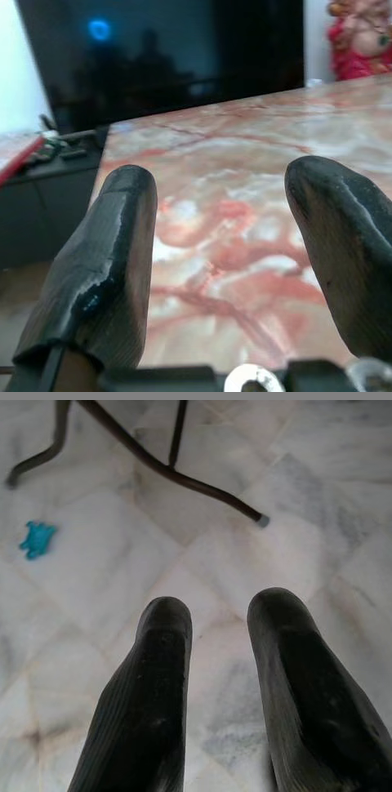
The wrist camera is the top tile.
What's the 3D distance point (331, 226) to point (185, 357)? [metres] Looks like 0.146m.
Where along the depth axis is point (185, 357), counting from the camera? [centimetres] Roughly 18.7cm from the viewpoint.
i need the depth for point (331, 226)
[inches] Roughly 2.9in.
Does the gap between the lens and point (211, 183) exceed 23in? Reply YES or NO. NO
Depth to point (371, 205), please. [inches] It's roughly 2.7in from the lens.
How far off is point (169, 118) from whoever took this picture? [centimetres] 85.3cm.
